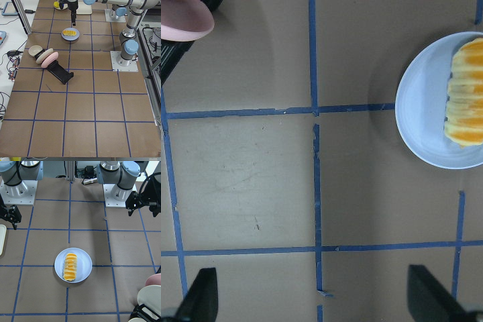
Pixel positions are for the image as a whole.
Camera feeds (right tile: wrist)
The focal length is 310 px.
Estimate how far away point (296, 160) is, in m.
0.508
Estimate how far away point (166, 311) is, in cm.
57.5
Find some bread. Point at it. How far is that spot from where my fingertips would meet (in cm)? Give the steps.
Where the fingertips would meet: at (309, 273), depth ~ 16.0 cm
Bread: at (472, 90), depth ~ 43.5 cm
Ahead = object depth - fingertip depth = 43.5 - 16.0 = 27.5 cm
Right of the fingertips ~ 24.9 cm
Down from the fingertips ~ -15.6 cm
Distance = sqrt(ahead**2 + right**2 + down**2) = sqrt(27.5**2 + 24.9**2 + (-15.6)**2) = 40.2 cm
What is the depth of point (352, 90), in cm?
48.1
